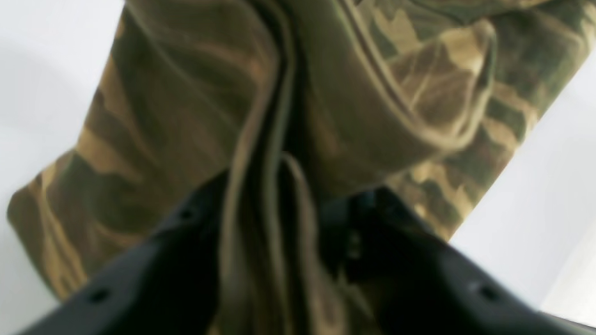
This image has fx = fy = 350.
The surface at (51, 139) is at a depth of 0.18 metres.
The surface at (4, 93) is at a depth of 0.18 metres.
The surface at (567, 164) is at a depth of 0.26 metres.
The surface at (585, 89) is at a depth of 0.27 metres.
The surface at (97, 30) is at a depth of 0.19 metres.
